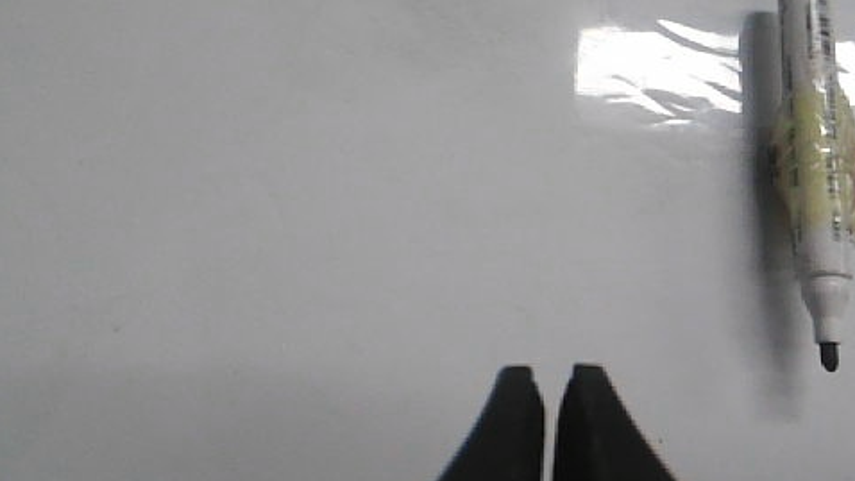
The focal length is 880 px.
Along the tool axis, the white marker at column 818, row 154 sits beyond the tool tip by 14.7 centimetres.
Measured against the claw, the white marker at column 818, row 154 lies right.
